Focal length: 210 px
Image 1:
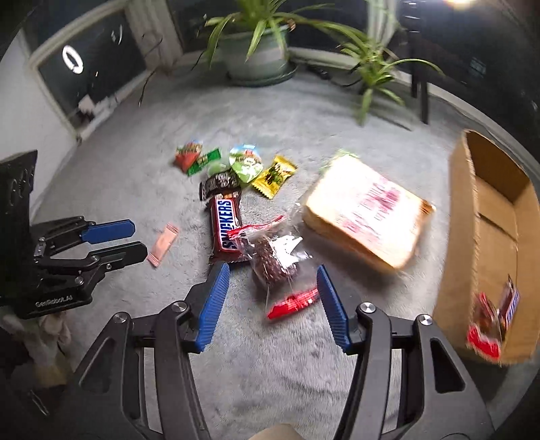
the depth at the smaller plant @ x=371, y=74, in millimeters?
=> 224 mm from the camera.
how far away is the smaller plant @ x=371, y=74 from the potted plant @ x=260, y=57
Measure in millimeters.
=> About 193 mm, straight-line.
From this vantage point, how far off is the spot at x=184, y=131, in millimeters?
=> It's 303 mm away.
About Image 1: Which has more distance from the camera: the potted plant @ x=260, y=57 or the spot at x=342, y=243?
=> The potted plant @ x=260, y=57 is the farther one.
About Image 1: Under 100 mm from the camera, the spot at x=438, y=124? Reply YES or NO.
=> NO
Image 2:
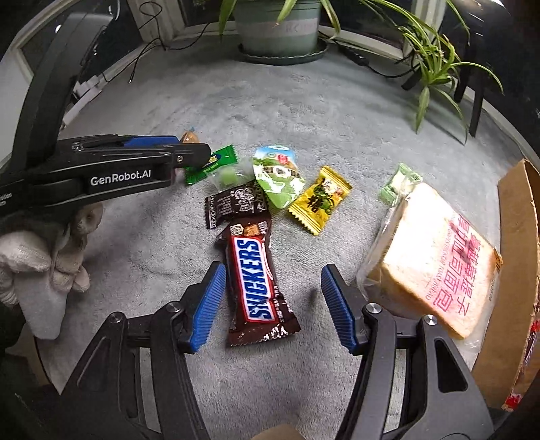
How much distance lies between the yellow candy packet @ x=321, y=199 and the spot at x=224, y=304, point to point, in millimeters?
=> Approximately 99 mm.
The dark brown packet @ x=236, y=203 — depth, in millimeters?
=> 147 mm from the camera.
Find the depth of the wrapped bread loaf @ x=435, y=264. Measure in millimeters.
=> Estimated at 95 mm.
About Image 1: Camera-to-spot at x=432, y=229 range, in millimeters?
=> Approximately 173 mm.
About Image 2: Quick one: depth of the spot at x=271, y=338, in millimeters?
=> That's 107 mm.
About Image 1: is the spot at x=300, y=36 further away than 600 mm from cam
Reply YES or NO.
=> NO
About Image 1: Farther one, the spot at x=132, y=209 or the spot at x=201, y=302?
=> The spot at x=132, y=209.
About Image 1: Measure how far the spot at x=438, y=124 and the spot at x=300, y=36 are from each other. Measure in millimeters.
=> Just about 377 mm.
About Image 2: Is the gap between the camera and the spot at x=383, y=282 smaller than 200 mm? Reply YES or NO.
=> YES
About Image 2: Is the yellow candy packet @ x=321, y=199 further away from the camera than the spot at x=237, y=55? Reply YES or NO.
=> NO
